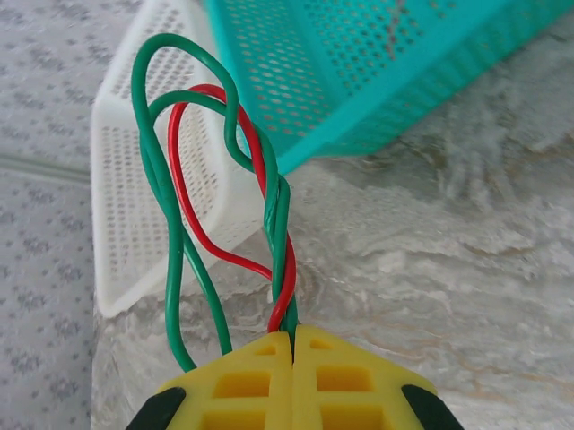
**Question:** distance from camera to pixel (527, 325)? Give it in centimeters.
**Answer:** Approx. 20.4 centimetres.

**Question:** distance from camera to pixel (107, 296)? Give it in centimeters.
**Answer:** Approx. 39.6 centimetres.

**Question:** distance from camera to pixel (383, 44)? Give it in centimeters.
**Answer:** Approx. 29.8 centimetres.

